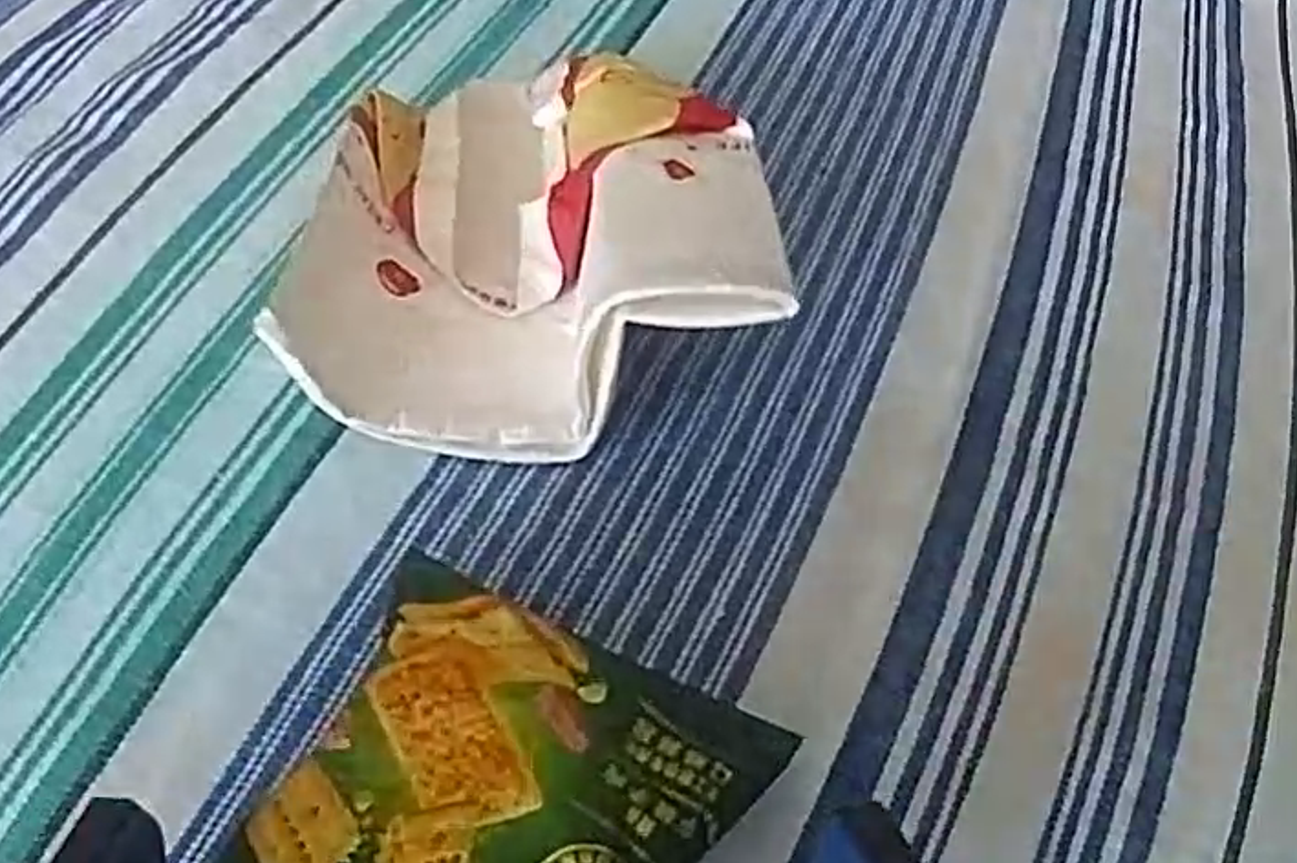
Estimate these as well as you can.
The striped table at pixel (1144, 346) — depth? It's roughly 6.4 inches from the lens.
For my lab report, what is the width of the crumpled white-and-red wrapper? Something like 2.6 inches.
what is distance of the crumpled white-and-red wrapper to the camera That's 6.4 inches.
